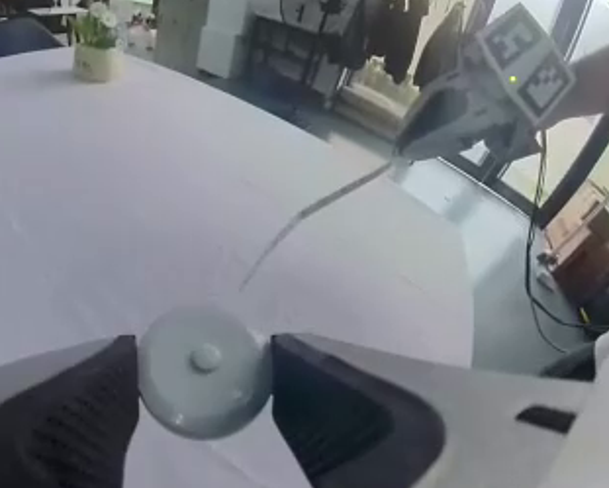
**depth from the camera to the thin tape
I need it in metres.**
0.44 m.

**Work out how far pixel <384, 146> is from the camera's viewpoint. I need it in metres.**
3.10 m.

